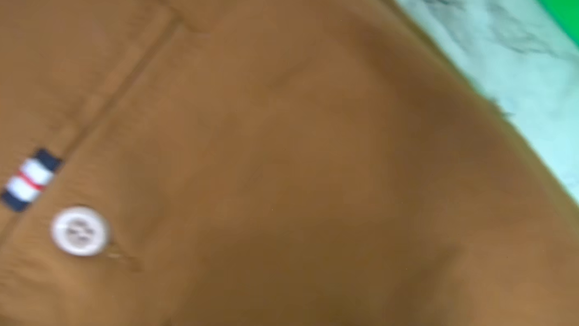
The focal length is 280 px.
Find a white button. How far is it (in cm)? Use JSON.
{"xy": [80, 230], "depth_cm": 8.7}
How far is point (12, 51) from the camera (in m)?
0.079
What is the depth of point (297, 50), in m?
0.093
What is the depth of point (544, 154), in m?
0.126
